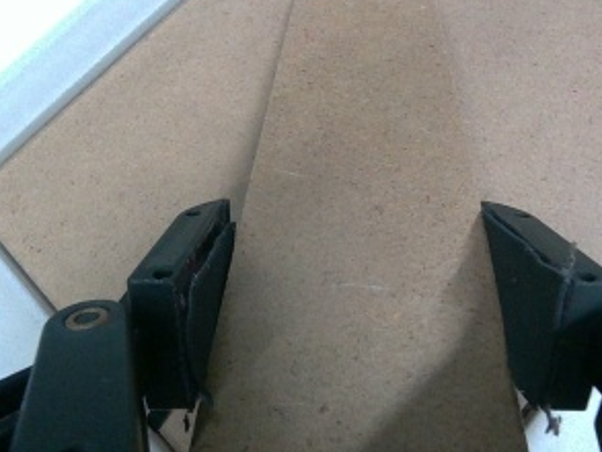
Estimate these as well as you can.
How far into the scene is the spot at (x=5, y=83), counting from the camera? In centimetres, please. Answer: 14.3
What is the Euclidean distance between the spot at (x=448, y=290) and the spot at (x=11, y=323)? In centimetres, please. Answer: 11.4
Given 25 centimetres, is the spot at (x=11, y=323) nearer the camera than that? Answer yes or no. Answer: yes
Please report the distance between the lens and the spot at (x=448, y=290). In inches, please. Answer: 3.1
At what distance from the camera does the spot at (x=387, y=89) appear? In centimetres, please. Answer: 10.1
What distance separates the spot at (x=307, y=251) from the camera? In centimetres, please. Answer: 8.3
